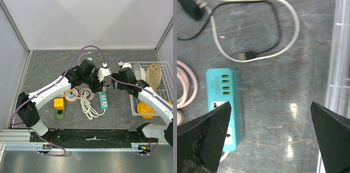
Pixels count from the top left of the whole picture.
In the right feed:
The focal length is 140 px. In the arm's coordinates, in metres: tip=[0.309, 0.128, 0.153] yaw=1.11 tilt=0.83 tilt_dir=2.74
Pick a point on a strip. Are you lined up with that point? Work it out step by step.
Strip: pixel (221, 86)
Spot straight below the gripper: (276, 94)
Gap right in the picture: about -0.100 m
Gap up in the picture: about 0.017 m
Picture right, in the arm's axes = (cos(yaw), sin(yaw)) = (cos(1.11), sin(1.11)) = (0.445, 0.896)
Picture up, in the arm's axes = (-sin(yaw), cos(yaw)) = (-0.896, 0.445)
Move = gap right * picture right + gap up * picture up = -0.100 * (0.445, 0.896) + 0.017 * (-0.896, 0.445) = (-0.060, -0.082) m
Target = tip + move = (0.309, 0.128) + (-0.060, -0.082) = (0.249, 0.046) m
Length of the move = sqrt((-0.060)^2 + (-0.082)^2) = 0.102 m
Lined up (within 0.02 m)? 0.102 >= 0.02, so no
